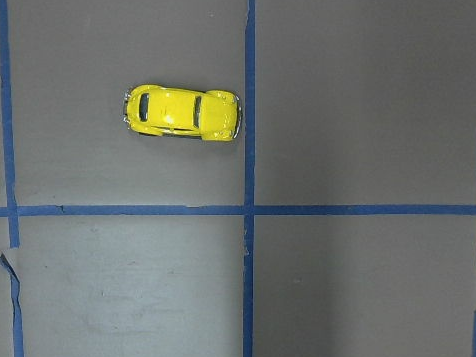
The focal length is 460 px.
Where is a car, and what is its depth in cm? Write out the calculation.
Position in the image: (158, 110)
Edges: (123, 107), (241, 117)
Apparent span = √((241 - 123)² + (117 - 107)²) = 118 px
Actual span ≈ 11.5 cm
Distance = focal length × actual span / apparent span = 460 × 11.5 / 118 = 44.8 cm
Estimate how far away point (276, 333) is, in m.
0.49
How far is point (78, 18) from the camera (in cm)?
45.5
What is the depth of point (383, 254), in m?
0.48
